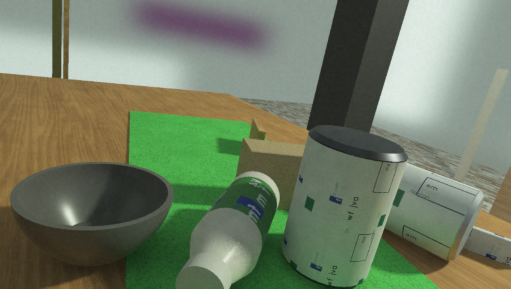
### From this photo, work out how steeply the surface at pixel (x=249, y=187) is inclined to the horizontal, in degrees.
1°.

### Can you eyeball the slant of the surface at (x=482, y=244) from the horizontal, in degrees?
90°.

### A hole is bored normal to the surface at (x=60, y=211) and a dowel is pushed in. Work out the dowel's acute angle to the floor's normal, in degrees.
53°.

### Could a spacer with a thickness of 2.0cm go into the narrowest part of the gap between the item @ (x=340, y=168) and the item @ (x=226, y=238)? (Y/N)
N.

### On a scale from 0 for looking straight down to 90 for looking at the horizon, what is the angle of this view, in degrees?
73°.

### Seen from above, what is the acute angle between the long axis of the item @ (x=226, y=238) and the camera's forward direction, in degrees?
10°.

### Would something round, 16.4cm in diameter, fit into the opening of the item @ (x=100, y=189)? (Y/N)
N.

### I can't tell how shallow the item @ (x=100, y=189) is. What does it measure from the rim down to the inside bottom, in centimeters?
4.1cm.

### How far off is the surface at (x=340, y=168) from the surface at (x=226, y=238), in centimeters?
8.7cm.

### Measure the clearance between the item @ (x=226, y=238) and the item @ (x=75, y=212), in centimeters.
2.2cm.

